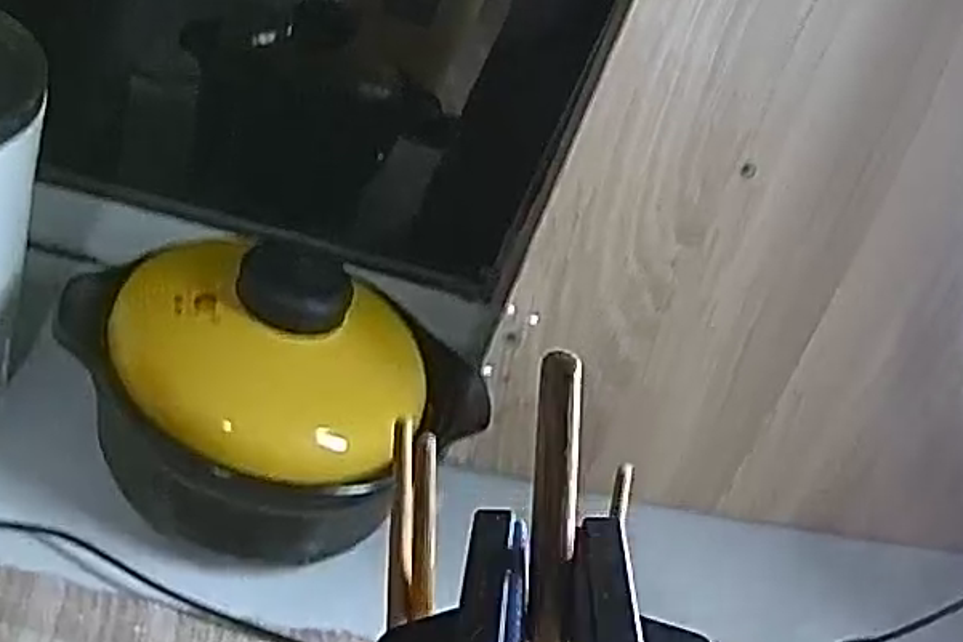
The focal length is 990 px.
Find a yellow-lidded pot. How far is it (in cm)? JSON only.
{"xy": [263, 356], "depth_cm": 38.8}
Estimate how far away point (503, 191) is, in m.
0.597
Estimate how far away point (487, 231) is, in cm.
61.2
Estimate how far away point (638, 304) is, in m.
0.508
